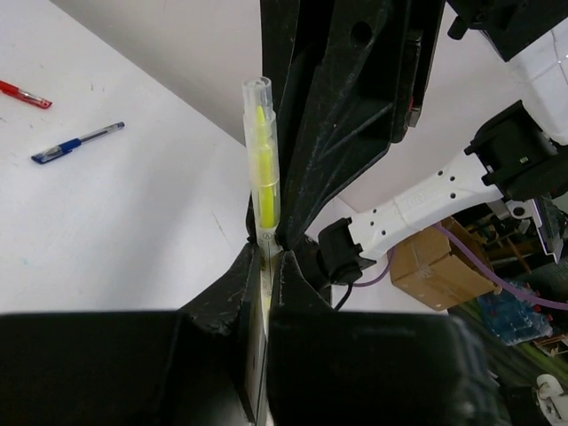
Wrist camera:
(1) Report the depth value at the spot at column 452, row 172. Answer in inches.
Solution: From the viewpoint of this photo, the spot at column 452, row 172 is 16.9 in away.
(2) Is the spot at column 132, row 35 at less than 10 in from the camera?
Solution: nope
(3) So how far away from us is the spot at column 12, row 189 in this picture (inches)?
Solution: The range from the camera to the spot at column 12, row 189 is 14.7 in.
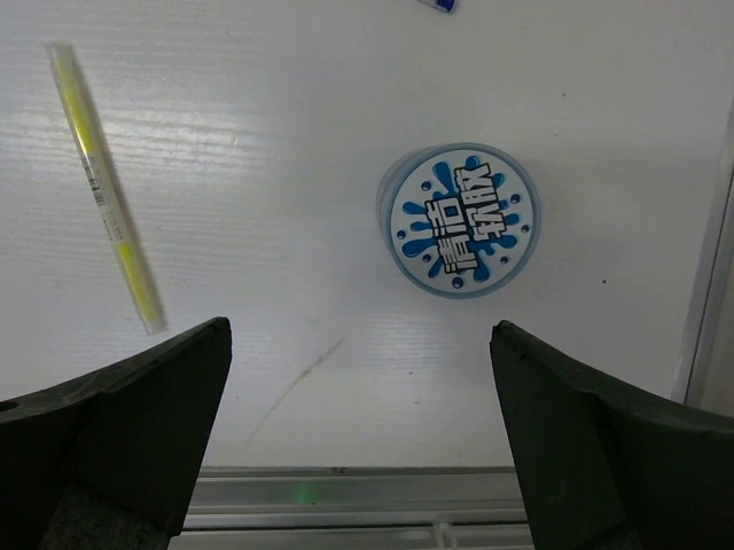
(4) Report the depth value at the spot at column 559, row 390. Answer in inches.
Solution: From the viewpoint of this photo, the spot at column 559, row 390 is 3.7 in away.
(5) Is the spot at column 635, row 224 at less than 6 in from the camera?
Solution: nope
(6) So how far away from us is the spot at column 411, row 413 in this picture (inches)?
Solution: The range from the camera to the spot at column 411, row 413 is 10.9 in.
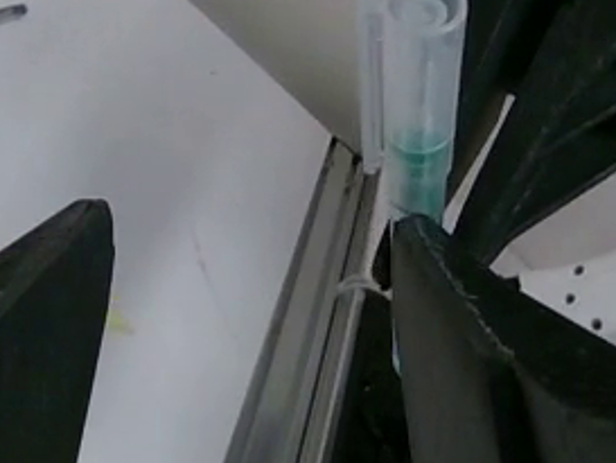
(7) Report the depth value at the spot at column 479, row 102. Answer in inches.
Solution: From the viewpoint of this photo, the spot at column 479, row 102 is 7.3 in away.
(8) Is the spot at column 468, row 461 at less than 2 in from the camera?
Solution: nope
(9) So how far away from us is the spot at column 346, row 448 in this picture (inches)?
Solution: The range from the camera to the spot at column 346, row 448 is 24.2 in.
